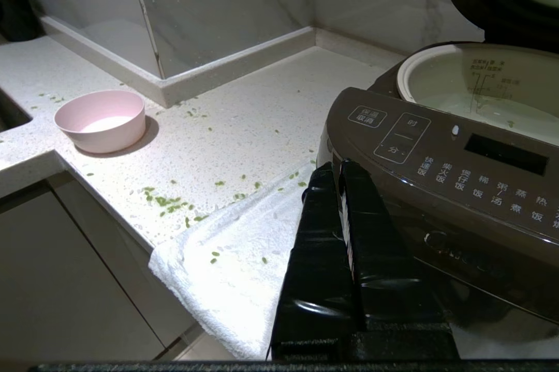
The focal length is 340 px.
Query: From the bowl at (101, 119), in which camera directions and by how much does the towel at (225, 290) lie? Left/right, up/down, forward/back please.
Result: Right: 259 millimetres, then down: 216 millimetres, then back: 211 millimetres.
Query: With the gripper fingers opening to 300 millimetres, is the bowl at (101, 119) too wide to fit between them? Yes or no?
Result: No.
